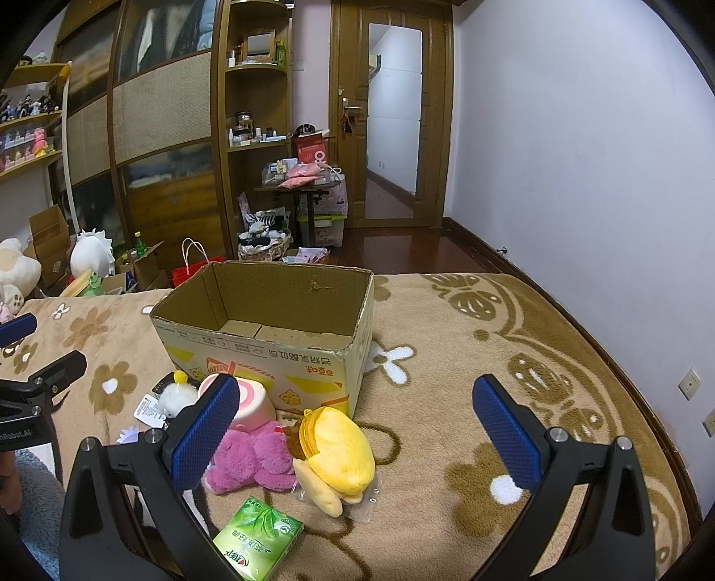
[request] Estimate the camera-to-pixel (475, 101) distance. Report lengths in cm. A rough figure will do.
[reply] 143 cm
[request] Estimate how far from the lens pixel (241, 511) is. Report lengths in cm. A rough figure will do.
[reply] 16 cm
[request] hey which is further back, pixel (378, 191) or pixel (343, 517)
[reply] pixel (378, 191)
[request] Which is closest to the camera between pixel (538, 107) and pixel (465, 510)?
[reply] pixel (465, 510)
